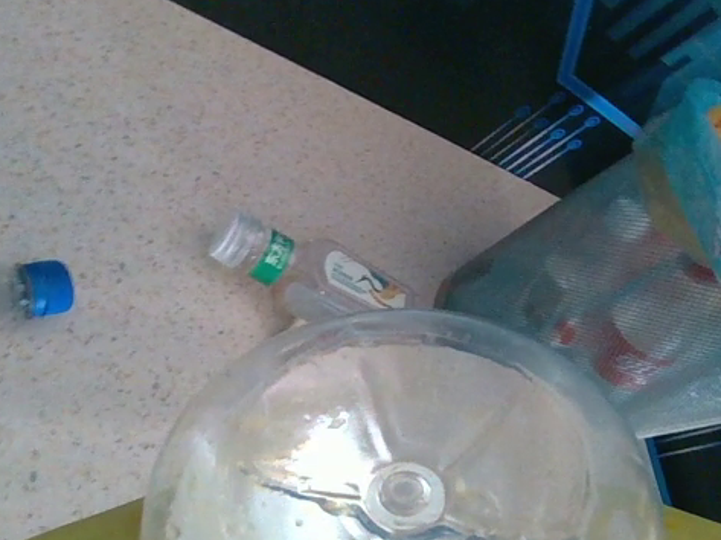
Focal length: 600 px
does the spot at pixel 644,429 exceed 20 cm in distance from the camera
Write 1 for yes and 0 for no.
1

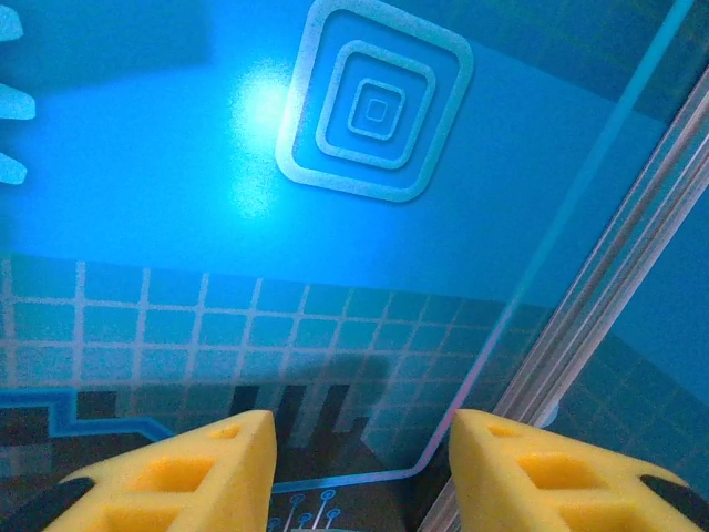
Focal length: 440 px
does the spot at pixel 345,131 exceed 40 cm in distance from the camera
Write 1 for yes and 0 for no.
0

